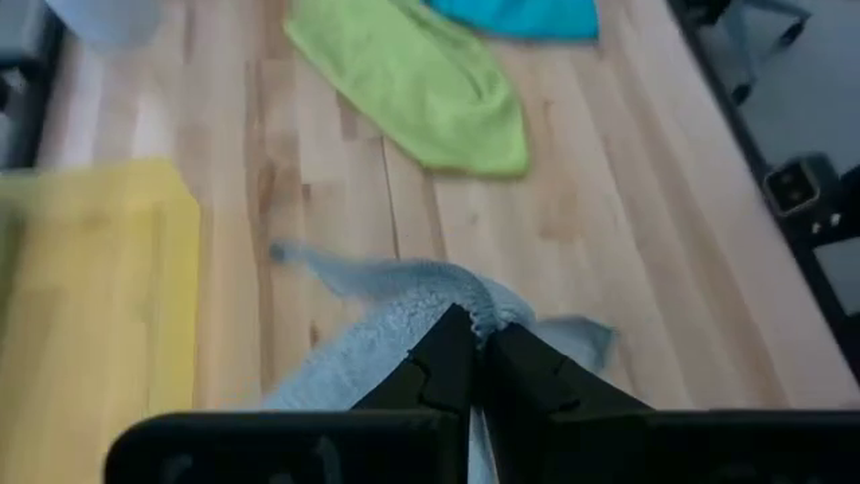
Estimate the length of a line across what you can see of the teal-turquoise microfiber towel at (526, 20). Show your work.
Actual size ≈ 16.0 cm
Edge pixels: (454, 20), (597, 20)
Size in the image = 597 - 454 = 143 px
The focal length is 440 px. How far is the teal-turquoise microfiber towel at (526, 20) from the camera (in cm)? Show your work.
Depth = focal length × actual size / size in the image = 440 × 16.0 / 143 = 49.2 cm
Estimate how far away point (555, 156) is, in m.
0.44
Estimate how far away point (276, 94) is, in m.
0.48
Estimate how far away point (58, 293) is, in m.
0.40
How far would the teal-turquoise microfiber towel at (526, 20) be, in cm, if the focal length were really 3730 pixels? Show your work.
Depth = focal length × actual size / size in the image = 3730 × 16.0 / 143 = 417.3 cm
